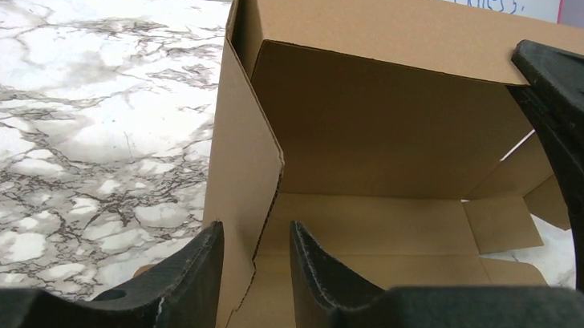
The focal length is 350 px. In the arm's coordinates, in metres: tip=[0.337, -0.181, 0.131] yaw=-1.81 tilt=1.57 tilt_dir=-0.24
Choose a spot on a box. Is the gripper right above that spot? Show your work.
Box: pixel (376, 145)
Spot straight below the gripper: (216, 319)
Error right in the image ≈ 0.100 m
Error up in the image ≈ 0.113 m
Image right, in the arm's axes = (cos(yaw), sin(yaw)) = (cos(-1.81), sin(-1.81)) = (-0.237, -0.972)
Image up, in the arm's axes = (-sin(yaw), cos(yaw)) = (0.972, -0.237)
Move = error right × image right + error up × image up = 0.100 × (-0.237, -0.972) + 0.113 × (0.972, -0.237) = (0.086, -0.124) m
Goal = tip + move = (0.337, -0.181) + (0.086, -0.124) = (0.423, -0.305) m
Length of the move = √(0.086² + (-0.124)²) = 0.151 m
Lined up (within 0.02 m)? 0.151 ≥ 0.02, so no
